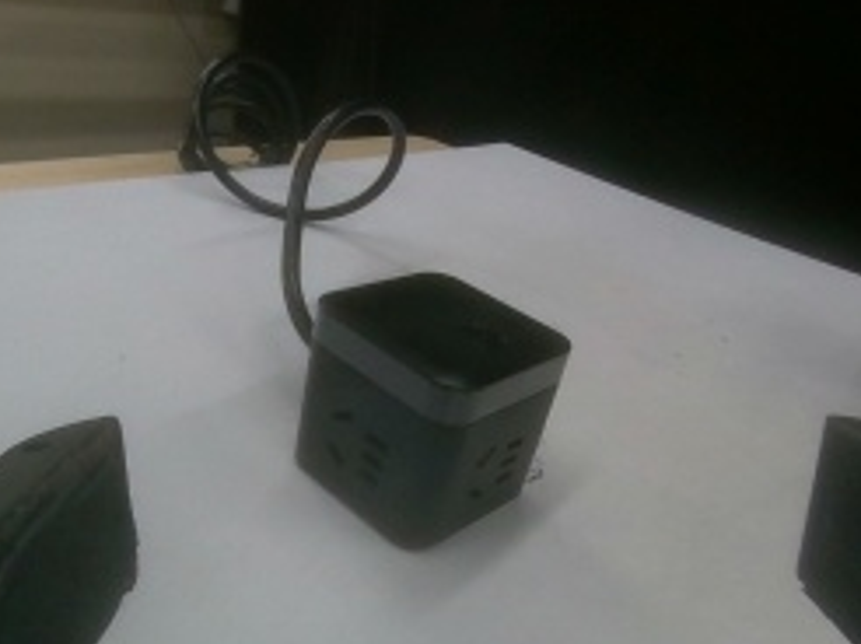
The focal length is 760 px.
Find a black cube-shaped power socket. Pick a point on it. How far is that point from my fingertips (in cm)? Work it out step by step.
Where the fingertips would meet: at (457, 453), depth ≈ 11.4 cm
Black cube-shaped power socket: at (428, 404), depth ≈ 19.6 cm
Ahead = object depth - fingertip depth = 19.6 - 11.4 = 8.2 cm
Right of the fingertips ≈ 0.0 cm
Down from the fingertips ≈ -0.7 cm
Total distance = √(ahead² + right² + down²) = √(8.2² + 0.0² + (-0.7)²) = 8.2 cm
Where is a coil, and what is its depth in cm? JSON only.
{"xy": [253, 124], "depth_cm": 54.3}
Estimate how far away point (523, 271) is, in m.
0.43
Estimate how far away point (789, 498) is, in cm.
28.8
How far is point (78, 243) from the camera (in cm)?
35.1
